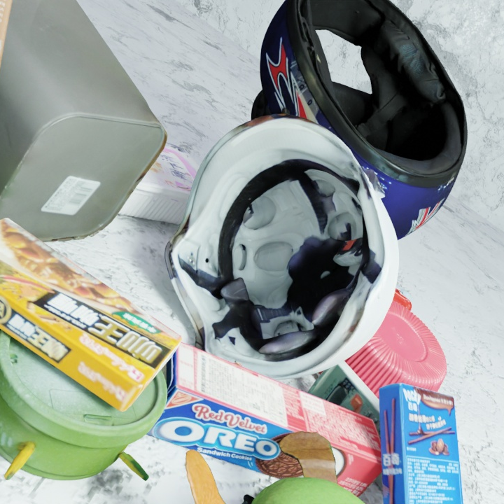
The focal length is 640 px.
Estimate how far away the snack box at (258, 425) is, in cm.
53.1
